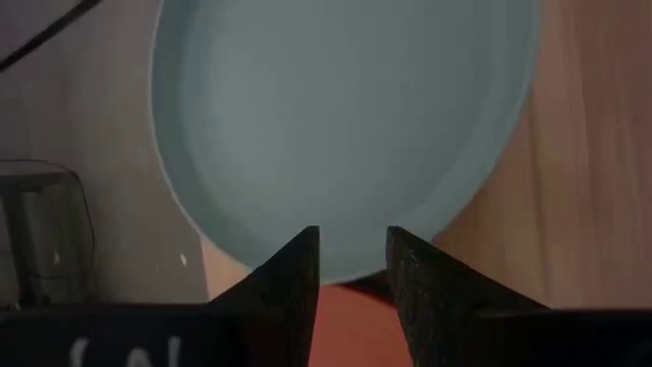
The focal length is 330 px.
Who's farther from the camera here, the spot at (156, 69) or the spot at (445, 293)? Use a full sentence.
Given the spot at (156, 69) and the spot at (445, 293), the farther one from the lens is the spot at (156, 69).

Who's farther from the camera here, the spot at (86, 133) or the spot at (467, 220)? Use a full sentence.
Given the spot at (86, 133) and the spot at (467, 220), the farther one from the lens is the spot at (86, 133).

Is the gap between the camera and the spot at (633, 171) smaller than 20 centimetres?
yes

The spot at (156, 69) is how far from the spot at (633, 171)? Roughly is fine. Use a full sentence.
Measured in 3D, the distance from the spot at (633, 171) to the spot at (156, 69) is 24 centimetres.

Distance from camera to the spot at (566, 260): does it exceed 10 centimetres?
yes

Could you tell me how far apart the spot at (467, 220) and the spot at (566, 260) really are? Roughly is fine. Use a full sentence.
The 3D distance between the spot at (467, 220) and the spot at (566, 260) comes to 5 centimetres.

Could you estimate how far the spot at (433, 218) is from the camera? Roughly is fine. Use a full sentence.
The spot at (433, 218) has a depth from the camera of 15 centimetres.

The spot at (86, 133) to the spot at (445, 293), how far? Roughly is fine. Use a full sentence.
The segment joining the spot at (86, 133) and the spot at (445, 293) has a length of 187 centimetres.

